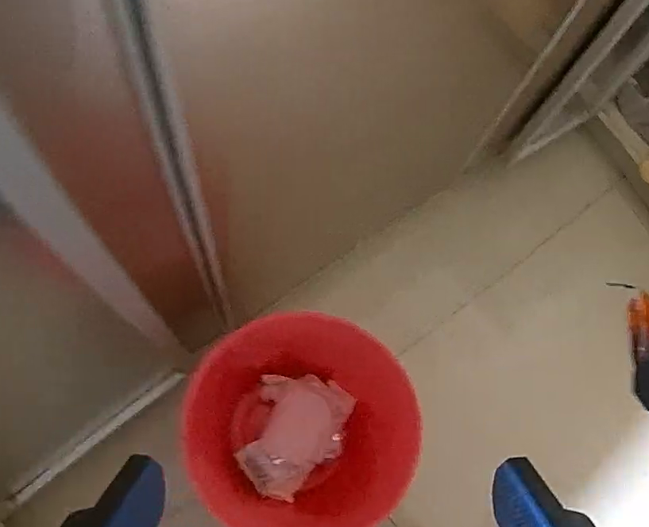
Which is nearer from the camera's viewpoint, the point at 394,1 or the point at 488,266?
the point at 394,1

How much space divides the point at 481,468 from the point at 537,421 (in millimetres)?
108

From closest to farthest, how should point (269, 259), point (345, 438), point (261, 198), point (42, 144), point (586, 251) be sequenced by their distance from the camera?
point (42, 144) → point (261, 198) → point (269, 259) → point (345, 438) → point (586, 251)

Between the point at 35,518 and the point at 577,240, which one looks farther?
the point at 577,240

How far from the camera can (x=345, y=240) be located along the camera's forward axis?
57.5 cm

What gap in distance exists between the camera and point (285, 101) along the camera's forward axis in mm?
242

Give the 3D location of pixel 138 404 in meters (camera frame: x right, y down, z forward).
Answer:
(-0.213, 0.156, 0.503)

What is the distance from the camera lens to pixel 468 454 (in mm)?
578

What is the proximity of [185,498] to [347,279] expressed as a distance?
35.2 cm

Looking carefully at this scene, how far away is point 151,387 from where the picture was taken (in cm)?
50.1

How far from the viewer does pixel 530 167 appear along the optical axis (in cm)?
74.9

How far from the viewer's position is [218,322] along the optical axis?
50.6cm

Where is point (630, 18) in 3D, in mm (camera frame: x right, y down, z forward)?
(330, -283, 403)

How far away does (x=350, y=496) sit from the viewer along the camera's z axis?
447 mm

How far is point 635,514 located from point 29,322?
0.816 m

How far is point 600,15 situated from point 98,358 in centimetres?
58.0

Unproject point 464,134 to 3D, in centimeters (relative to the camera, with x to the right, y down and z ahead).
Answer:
(15.4, -14.6, 50.9)

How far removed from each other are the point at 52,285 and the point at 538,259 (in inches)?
26.12

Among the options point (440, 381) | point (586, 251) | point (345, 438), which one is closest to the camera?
point (345, 438)

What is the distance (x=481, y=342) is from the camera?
63.2 centimetres

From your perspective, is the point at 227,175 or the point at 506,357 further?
the point at 506,357

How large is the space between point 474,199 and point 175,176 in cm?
56.8

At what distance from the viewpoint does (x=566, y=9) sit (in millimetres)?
349
